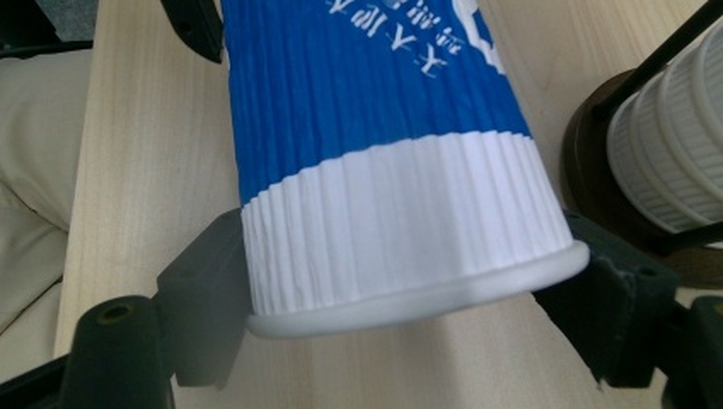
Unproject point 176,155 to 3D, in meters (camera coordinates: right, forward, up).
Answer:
(-0.090, 0.180, 0.023)

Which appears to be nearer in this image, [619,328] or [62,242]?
[619,328]

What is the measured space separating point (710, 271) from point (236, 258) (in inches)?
7.08

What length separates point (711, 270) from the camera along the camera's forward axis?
0.480 feet

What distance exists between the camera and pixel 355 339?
0.506 ft

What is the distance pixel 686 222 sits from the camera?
141mm

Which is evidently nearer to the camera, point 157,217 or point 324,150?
point 324,150

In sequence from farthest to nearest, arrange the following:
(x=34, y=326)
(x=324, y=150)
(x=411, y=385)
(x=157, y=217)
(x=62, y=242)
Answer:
(x=62, y=242)
(x=34, y=326)
(x=157, y=217)
(x=411, y=385)
(x=324, y=150)

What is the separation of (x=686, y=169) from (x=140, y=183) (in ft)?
0.73

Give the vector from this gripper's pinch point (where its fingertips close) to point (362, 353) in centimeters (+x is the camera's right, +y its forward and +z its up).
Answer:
(-0.8, 4.1, -5.5)

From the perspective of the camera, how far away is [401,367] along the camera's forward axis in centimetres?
15.1

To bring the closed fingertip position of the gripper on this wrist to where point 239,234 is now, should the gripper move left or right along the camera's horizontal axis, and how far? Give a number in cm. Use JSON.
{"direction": "left", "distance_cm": 3.5}

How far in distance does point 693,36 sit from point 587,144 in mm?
53

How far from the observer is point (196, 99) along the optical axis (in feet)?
0.62

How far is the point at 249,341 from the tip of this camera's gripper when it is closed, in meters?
0.09

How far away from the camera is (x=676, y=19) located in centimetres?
20.1

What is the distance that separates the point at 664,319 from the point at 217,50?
0.12 m

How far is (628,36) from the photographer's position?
198 millimetres

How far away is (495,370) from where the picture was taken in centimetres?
15.0

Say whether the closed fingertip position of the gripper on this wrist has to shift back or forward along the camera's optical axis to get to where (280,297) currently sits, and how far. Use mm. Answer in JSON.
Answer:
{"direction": "back", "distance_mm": 53}

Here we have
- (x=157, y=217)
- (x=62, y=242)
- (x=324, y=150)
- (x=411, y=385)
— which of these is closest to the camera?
(x=324, y=150)

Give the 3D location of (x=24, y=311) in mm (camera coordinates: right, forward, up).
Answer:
(-210, 230, -67)

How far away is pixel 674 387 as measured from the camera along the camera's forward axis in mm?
62

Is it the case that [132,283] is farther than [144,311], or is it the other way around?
[132,283]

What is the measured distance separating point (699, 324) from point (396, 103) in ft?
0.19

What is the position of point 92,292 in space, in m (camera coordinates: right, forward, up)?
(-0.117, 0.160, -0.039)
